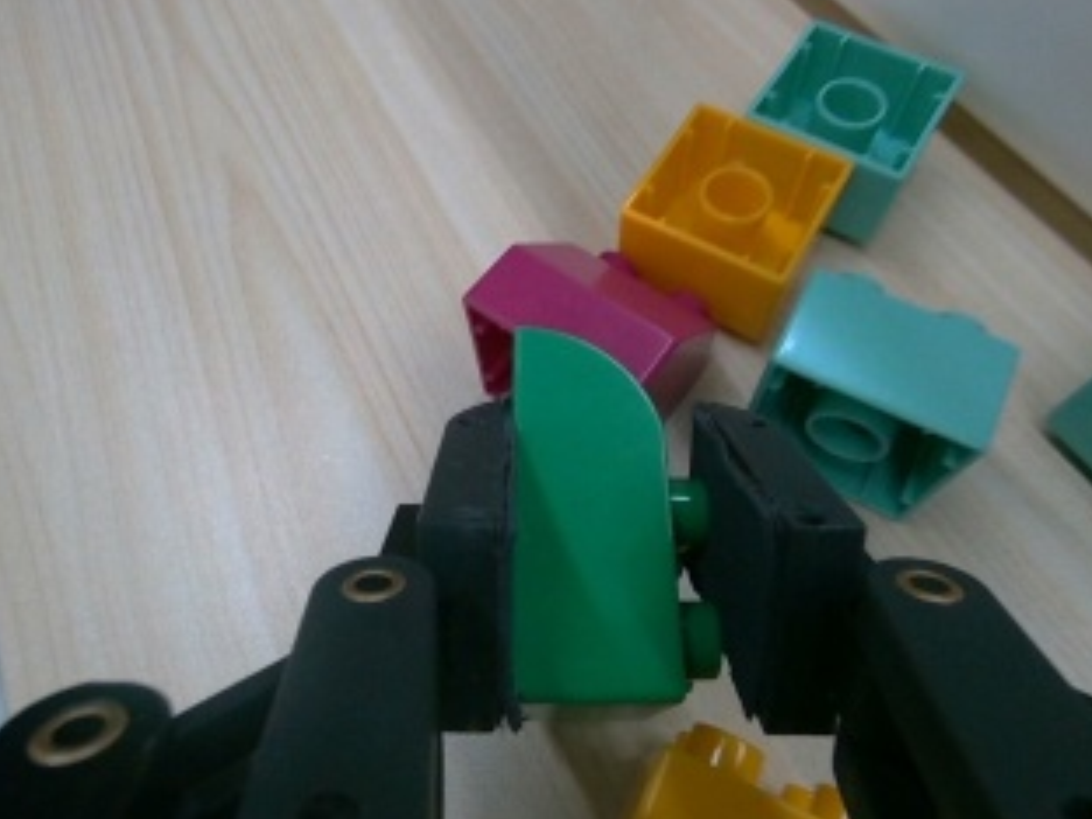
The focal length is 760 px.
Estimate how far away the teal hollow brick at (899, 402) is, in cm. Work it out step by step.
Physical size ≈ 3.1 cm
Opposite edges: (777, 344), (989, 445)
Size in the image = √((989 − 777)² + (445 − 344)²) = 235 px
Depth = focal length × physical size / size in the image = 760 × 3.1 / 235 = 10.0 cm
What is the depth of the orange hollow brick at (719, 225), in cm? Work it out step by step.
Physical size ≈ 3.4 cm
Opposite edges: (687, 289), (768, 130)
Size in the image = √((768 − 687)² + (289 − 130)²) = 178 px
Depth = focal length × physical size / size in the image = 760 × 3.4 / 178 = 14.5 cm
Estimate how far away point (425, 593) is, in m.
0.07
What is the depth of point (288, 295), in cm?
15.8
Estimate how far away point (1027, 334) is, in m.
0.14
